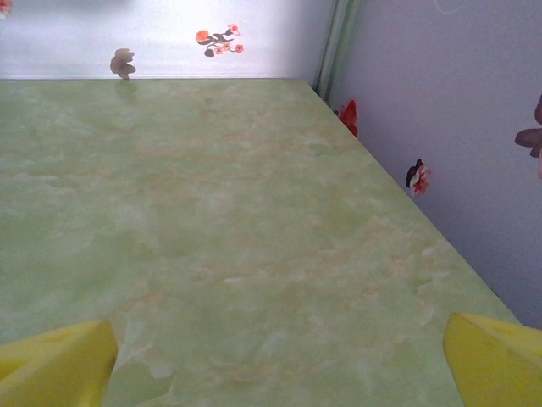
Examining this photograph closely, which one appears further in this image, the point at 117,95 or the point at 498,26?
the point at 117,95

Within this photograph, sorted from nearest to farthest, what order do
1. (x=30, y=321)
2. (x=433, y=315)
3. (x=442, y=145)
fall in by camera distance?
1. (x=30, y=321)
2. (x=433, y=315)
3. (x=442, y=145)

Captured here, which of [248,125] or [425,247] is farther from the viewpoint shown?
[248,125]

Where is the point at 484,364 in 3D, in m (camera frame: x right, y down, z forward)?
(0.052, 0.039, 0.080)

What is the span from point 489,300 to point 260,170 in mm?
240

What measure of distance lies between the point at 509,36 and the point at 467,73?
4.6cm

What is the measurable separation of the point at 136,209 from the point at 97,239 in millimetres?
42

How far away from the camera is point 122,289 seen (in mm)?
231

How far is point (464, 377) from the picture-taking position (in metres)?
0.089

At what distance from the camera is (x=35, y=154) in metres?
0.323

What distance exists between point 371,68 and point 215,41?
0.227 m

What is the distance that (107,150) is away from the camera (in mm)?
343

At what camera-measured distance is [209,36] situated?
18.45 inches

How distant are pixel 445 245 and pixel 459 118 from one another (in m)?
0.139

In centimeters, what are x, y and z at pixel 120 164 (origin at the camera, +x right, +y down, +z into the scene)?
(-15.3, -3.9, 32.9)

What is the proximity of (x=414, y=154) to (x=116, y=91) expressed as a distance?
15.72 inches

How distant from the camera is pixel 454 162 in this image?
14.08 inches

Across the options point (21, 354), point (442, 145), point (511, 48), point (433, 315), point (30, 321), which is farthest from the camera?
point (442, 145)

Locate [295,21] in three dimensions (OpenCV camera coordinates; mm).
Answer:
(33, -274, 492)

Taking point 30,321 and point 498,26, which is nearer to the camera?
point 30,321

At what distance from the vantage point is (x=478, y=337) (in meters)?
0.083

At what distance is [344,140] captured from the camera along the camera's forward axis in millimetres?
426

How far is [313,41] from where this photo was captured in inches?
20.57
